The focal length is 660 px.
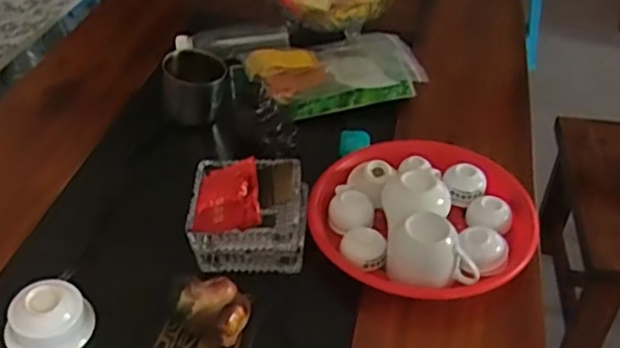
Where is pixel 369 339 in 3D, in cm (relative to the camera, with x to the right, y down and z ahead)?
(5.8, 16.2, 64.5)

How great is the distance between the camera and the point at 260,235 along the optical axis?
689mm

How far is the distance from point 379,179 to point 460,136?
0.814 ft

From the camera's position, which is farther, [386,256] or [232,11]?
[232,11]

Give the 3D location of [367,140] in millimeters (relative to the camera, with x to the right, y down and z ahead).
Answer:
(76, -44, 873)

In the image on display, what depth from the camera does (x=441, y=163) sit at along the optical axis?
32.38 inches

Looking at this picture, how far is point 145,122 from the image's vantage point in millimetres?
891

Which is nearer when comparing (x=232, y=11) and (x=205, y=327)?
(x=205, y=327)

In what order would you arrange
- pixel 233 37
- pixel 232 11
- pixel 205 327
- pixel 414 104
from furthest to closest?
1. pixel 232 11
2. pixel 233 37
3. pixel 414 104
4. pixel 205 327

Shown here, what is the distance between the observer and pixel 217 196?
72.3 cm

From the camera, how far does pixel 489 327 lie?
2.168ft

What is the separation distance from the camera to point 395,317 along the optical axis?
66.0 cm

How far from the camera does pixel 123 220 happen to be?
2.610 ft

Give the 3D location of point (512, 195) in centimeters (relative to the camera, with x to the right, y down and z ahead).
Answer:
(23.6, 2.5, 76.7)

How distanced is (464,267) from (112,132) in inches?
19.28

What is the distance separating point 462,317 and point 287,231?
0.200 meters

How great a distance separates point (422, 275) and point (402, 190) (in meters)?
0.100

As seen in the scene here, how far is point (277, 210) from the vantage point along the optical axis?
73.7 cm

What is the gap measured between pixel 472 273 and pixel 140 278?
0.352 metres

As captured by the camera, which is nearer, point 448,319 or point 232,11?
point 448,319

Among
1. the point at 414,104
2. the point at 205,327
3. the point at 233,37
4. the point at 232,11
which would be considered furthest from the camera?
the point at 232,11

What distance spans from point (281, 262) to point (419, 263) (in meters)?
0.147

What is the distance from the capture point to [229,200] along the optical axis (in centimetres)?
71.0
